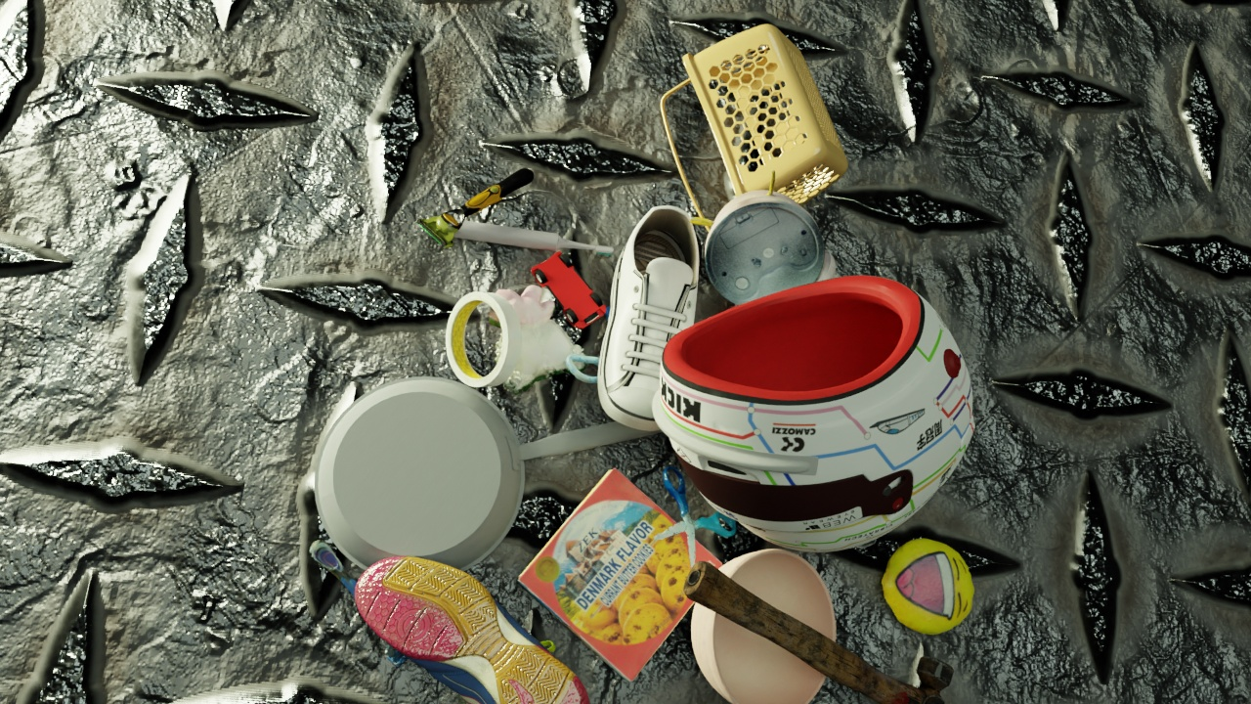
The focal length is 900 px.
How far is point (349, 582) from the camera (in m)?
0.824
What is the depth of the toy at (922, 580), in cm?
91.3
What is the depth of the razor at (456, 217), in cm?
94.6
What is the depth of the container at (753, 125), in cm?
98.2
